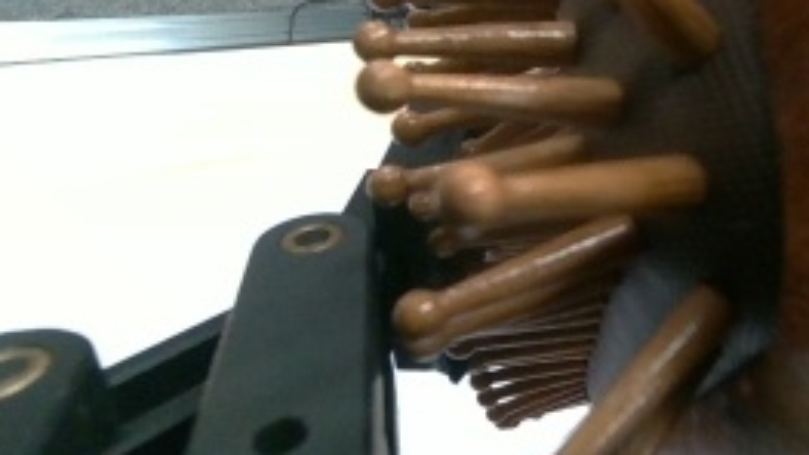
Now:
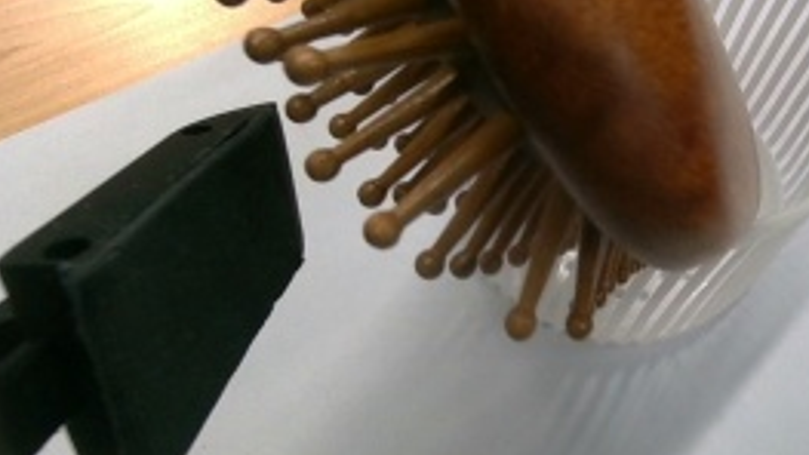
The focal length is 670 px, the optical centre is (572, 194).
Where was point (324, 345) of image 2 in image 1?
out of view
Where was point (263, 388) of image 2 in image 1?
out of view
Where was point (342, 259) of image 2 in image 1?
hidden
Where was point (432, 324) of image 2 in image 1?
out of view
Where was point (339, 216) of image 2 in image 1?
hidden
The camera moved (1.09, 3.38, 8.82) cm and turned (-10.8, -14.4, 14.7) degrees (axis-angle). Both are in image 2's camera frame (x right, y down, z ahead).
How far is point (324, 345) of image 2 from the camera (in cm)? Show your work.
Same point in image 1: out of view, so can't triangulate
Depth by eye ≈ 20.5 cm
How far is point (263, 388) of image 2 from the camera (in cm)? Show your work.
Same point in image 1: out of view, so can't triangulate
Depth by eye ≈ 19.5 cm
